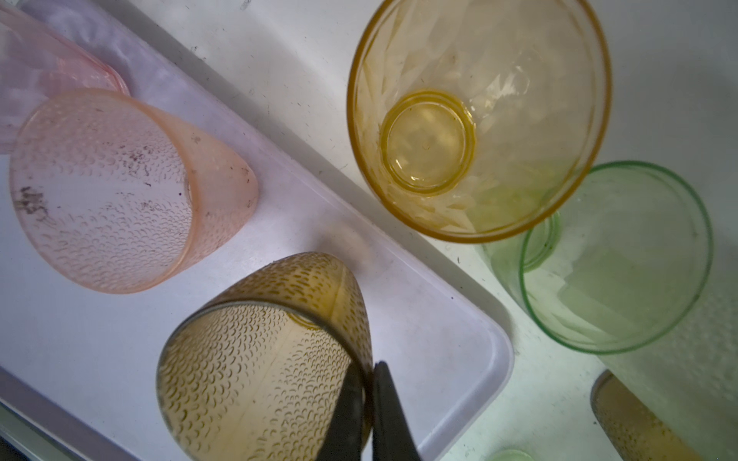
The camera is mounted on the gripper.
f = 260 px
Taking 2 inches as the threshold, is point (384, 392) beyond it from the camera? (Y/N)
Y.
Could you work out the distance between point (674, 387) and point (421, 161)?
Approx. 15.0 centimetres.
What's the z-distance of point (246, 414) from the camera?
Approx. 10.8 centimetres.
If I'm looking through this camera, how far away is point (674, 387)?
Approx. 10.5 centimetres.
